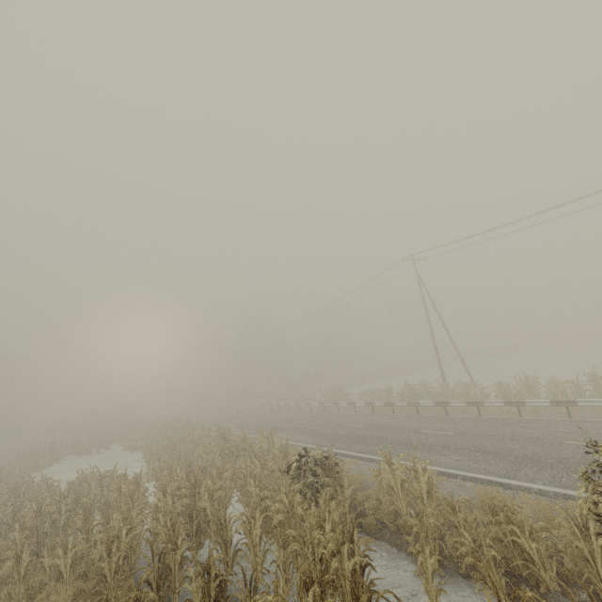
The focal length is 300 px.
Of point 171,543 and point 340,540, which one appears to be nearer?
point 340,540

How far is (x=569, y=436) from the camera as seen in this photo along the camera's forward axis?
11.2m

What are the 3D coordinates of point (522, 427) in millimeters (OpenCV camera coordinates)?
(9688, 5533, 13164)

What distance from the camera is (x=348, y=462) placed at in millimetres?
13188

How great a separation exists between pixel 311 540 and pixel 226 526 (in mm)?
3053

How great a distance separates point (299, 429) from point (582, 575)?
17121 mm

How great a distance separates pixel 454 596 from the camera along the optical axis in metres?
5.95

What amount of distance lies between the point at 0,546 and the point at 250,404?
96.6 ft

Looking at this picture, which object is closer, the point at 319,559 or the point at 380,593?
the point at 380,593

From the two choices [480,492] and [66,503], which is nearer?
[480,492]

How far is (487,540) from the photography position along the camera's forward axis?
5289 millimetres

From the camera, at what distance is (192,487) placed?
1084cm

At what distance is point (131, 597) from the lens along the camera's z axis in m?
5.11

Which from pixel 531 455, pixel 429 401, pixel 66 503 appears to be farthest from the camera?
pixel 429 401

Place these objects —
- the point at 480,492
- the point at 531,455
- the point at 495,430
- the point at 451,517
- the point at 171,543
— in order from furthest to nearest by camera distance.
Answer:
the point at 495,430
the point at 531,455
the point at 480,492
the point at 171,543
the point at 451,517

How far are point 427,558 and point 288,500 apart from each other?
3.42 m

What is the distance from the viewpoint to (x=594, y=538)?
193 inches

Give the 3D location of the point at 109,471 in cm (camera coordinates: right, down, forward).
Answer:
(-920, 821, 1447)
